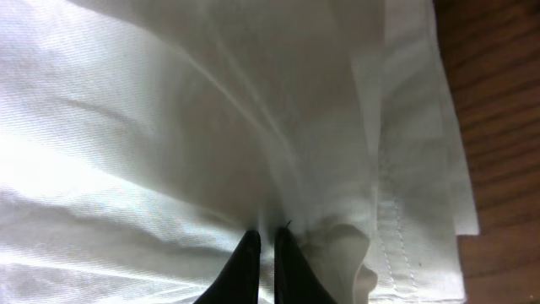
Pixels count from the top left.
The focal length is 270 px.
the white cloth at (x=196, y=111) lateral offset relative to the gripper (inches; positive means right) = -0.8
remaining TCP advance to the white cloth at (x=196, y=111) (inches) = 0.3
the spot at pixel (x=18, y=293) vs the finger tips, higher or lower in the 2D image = lower
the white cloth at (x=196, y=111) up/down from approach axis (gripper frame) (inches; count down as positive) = -1.9
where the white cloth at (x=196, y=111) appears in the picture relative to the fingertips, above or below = above
